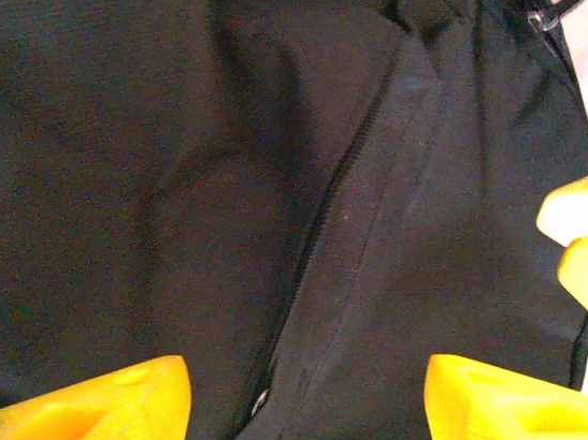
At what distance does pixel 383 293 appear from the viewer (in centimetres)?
21.9

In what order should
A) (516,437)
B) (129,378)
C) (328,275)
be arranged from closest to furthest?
(516,437), (129,378), (328,275)

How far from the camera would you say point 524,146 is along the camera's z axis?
0.884 feet

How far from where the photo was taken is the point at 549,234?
0.162 m

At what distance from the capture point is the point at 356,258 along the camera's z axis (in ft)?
0.673

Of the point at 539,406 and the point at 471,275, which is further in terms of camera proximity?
the point at 471,275

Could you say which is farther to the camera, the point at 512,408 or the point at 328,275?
the point at 328,275

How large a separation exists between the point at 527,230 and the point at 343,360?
151 mm

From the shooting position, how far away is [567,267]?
0.406 ft

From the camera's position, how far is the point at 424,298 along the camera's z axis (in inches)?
9.15

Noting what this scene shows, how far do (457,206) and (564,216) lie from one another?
91mm

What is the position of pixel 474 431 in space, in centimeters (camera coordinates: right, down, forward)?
(3.0, 3.5, 6.9)

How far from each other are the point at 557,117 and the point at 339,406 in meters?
0.235

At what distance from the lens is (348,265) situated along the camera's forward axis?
203 mm

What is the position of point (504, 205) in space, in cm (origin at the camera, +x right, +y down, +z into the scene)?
(13.3, -0.9, 26.3)

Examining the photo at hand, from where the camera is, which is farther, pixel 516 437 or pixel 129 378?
pixel 129 378

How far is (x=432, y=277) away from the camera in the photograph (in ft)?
0.771

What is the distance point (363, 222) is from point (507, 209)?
4.56 inches

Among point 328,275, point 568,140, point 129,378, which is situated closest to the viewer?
point 129,378

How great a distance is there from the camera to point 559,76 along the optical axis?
27.8 cm

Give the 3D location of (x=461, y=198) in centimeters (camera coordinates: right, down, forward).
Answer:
(10.0, -1.3, 24.9)

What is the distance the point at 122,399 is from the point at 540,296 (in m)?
0.274

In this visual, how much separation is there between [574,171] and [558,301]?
0.296ft
